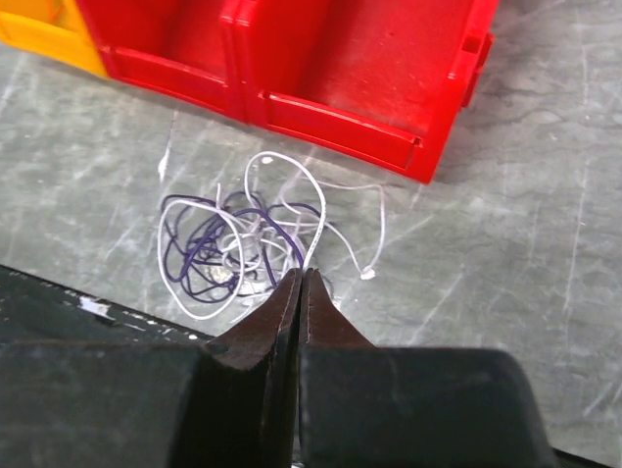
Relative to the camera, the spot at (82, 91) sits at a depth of 328 mm.
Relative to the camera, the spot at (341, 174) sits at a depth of 260 mm.
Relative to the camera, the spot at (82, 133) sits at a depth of 327 mm.
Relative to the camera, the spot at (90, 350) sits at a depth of 34 mm.
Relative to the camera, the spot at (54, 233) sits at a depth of 332 mm.
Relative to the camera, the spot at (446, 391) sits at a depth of 31 mm.
